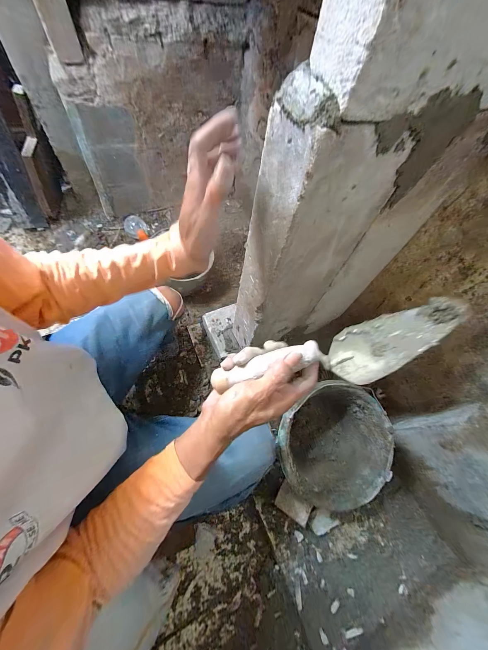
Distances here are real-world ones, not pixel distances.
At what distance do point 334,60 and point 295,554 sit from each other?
0.901m

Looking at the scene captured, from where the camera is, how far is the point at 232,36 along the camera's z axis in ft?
2.585

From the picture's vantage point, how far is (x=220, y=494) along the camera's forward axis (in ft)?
1.446

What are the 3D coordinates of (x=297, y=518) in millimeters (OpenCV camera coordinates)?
(129, 465, 566)

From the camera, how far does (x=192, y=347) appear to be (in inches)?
33.60

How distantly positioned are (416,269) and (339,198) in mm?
390

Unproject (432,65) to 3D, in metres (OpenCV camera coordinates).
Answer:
(0.176, -0.243, 0.220)

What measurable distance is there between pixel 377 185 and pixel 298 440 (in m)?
0.642

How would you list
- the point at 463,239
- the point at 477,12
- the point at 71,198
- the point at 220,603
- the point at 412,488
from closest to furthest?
the point at 477,12, the point at 463,239, the point at 220,603, the point at 412,488, the point at 71,198

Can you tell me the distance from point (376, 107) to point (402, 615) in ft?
3.086

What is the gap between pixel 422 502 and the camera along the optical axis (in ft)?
2.059

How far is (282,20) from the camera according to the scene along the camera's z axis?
28.93 inches

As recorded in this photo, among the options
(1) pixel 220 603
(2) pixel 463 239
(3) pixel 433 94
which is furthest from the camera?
(1) pixel 220 603

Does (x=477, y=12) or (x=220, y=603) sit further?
(x=220, y=603)

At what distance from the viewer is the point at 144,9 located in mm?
677

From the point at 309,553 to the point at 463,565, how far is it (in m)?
0.358

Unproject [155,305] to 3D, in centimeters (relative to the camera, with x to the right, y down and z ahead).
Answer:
(-22.8, -5.0, 60.8)

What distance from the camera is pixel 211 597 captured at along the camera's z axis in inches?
21.95

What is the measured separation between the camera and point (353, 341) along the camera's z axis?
0.317 m

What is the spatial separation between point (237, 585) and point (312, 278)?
2.461 ft

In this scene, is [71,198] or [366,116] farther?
[71,198]

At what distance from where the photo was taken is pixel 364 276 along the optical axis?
24.93 inches

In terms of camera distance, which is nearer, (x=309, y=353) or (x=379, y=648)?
(x=309, y=353)
